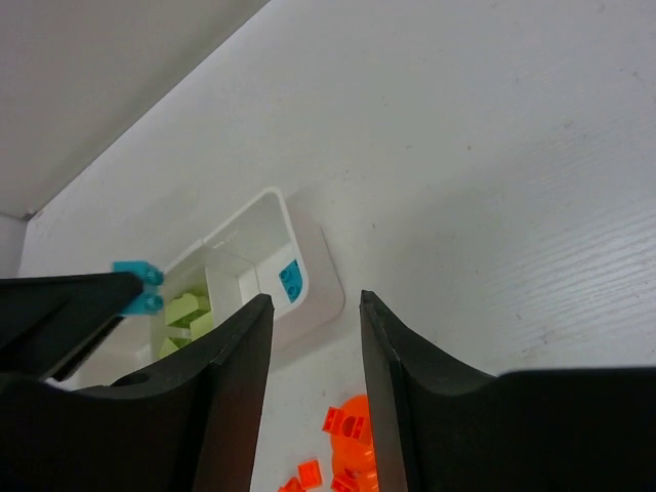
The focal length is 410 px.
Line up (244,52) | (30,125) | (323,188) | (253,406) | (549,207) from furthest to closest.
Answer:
(30,125) → (244,52) → (323,188) → (549,207) → (253,406)

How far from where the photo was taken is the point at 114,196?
0.593 metres

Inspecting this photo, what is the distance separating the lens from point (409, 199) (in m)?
0.298

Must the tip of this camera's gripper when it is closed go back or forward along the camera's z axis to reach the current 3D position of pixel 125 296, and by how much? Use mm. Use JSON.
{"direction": "forward", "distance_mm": 77}

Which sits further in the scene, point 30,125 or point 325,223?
point 30,125

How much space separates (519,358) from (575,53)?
19.6 centimetres

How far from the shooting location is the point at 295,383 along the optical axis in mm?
313

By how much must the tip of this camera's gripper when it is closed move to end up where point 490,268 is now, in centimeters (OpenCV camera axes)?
(10.5, -0.7, 10.2)

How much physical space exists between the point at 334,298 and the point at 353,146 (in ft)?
0.445

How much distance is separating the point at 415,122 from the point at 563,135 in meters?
0.106

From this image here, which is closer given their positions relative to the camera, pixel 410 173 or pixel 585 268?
pixel 585 268

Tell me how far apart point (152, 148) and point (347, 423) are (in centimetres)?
47.6

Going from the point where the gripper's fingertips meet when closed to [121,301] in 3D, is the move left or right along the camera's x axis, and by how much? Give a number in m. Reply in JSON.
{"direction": "left", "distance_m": 0.111}

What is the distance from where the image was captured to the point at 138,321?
39.5 cm

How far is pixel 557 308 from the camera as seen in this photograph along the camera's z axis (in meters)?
0.224

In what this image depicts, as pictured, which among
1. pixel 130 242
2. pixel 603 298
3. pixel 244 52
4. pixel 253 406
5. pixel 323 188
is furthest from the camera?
pixel 130 242

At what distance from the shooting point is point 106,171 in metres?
0.636

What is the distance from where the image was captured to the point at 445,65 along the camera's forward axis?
0.312m

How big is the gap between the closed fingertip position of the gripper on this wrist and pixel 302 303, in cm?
10.9

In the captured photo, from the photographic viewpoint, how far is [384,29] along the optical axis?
36.1cm

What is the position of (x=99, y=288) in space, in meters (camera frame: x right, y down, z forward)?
(-0.127, 0.022, 0.222)

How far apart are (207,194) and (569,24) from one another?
0.360 meters

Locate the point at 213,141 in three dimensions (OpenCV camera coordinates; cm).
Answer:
(-13.6, -12.6, 47.4)

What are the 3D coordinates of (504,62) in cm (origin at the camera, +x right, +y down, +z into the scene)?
(12.3, -13.2, 28.3)

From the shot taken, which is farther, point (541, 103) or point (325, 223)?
point (325, 223)

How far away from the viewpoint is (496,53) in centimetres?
28.9

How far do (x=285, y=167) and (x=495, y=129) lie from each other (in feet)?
0.632
